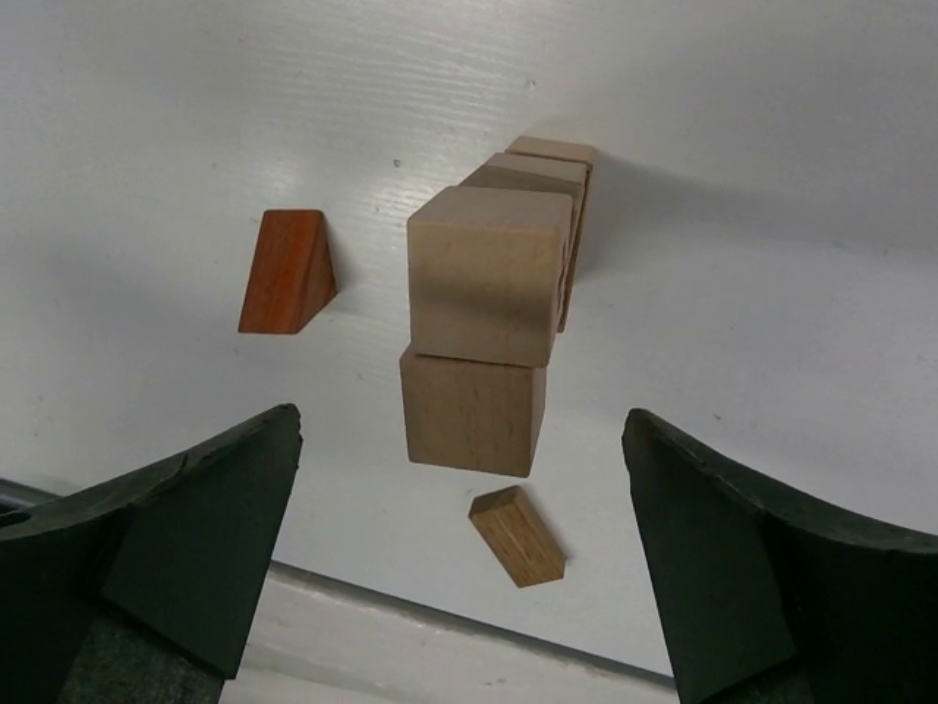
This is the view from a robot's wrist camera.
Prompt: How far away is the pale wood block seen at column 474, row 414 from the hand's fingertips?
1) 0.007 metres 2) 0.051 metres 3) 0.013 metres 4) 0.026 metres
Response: 4

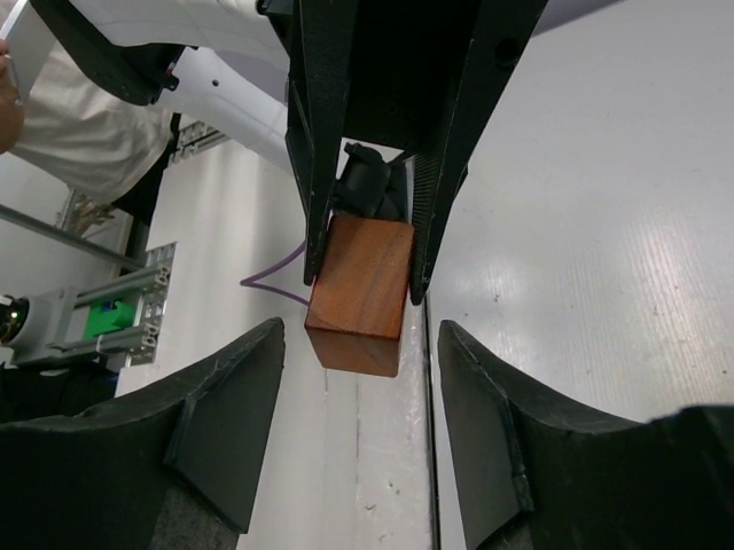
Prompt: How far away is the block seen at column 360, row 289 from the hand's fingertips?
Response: 0.015 metres.

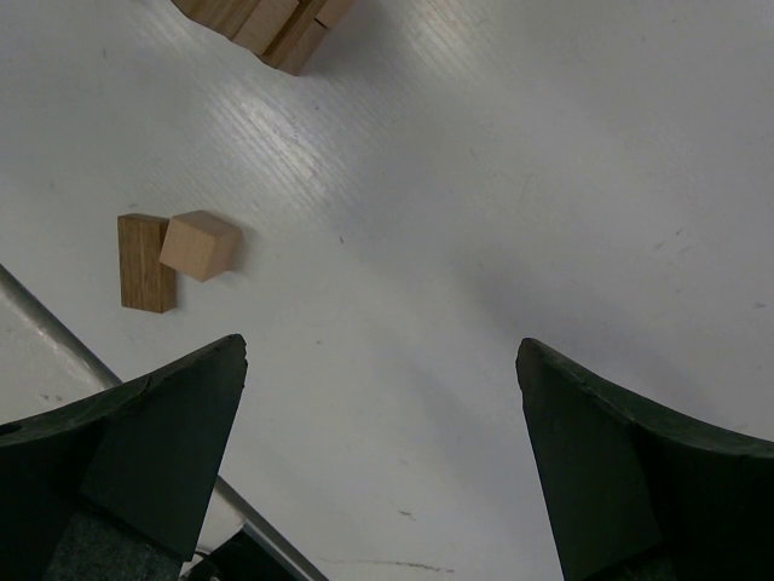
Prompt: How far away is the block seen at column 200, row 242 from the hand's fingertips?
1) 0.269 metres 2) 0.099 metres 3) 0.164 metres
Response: 3

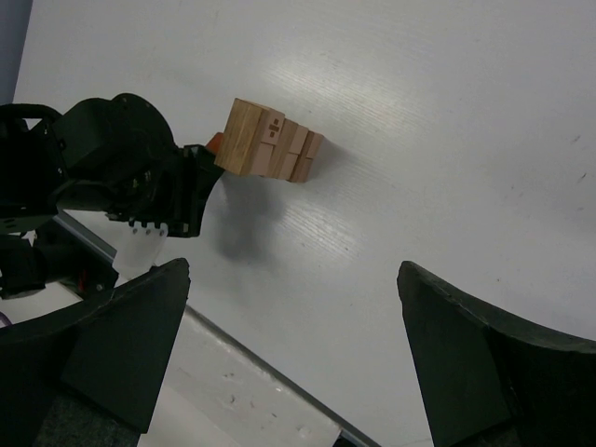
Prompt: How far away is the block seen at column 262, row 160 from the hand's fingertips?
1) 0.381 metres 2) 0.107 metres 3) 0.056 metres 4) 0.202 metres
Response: 4

